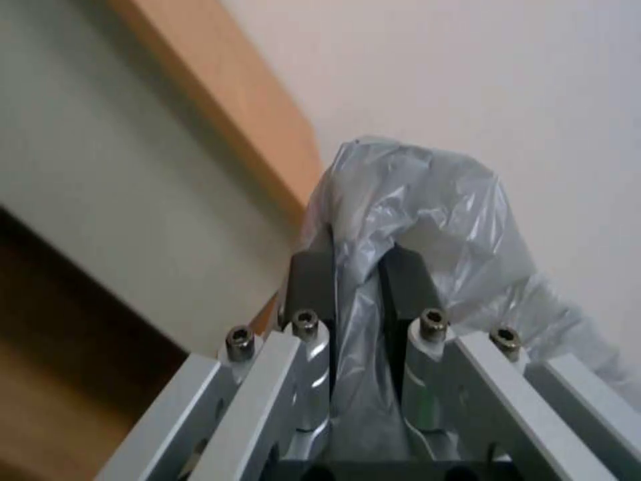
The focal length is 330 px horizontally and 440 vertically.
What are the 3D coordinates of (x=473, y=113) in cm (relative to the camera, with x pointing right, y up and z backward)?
(27.7, 17.3, -59.0)

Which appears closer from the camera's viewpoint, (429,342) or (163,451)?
(163,451)

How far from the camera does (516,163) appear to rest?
63.5cm

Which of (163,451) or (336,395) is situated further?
(336,395)

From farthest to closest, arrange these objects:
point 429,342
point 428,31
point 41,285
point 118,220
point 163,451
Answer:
point 428,31
point 41,285
point 118,220
point 429,342
point 163,451

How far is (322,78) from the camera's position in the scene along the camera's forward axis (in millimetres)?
537

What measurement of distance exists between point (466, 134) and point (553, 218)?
268 millimetres

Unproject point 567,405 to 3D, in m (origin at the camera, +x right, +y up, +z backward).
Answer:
(0.055, -0.028, -0.072)

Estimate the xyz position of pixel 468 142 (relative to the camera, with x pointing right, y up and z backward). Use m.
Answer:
(0.276, 0.137, -0.609)

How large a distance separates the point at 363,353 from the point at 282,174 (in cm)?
15.3

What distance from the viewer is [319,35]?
1.688 feet

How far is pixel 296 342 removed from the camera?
0.281ft

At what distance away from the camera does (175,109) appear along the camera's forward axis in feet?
0.708

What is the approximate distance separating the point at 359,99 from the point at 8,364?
0.554 m

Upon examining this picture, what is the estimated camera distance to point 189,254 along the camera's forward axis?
0.258m

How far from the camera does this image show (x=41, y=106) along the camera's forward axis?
0.207 meters

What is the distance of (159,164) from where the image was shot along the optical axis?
9.02 inches

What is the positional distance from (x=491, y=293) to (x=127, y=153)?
23.4 cm

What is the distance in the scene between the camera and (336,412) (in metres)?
0.102

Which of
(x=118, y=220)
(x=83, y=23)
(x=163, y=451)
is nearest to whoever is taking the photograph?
(x=163, y=451)

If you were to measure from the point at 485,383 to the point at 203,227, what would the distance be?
8.73 inches

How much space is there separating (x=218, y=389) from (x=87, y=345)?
0.497 m
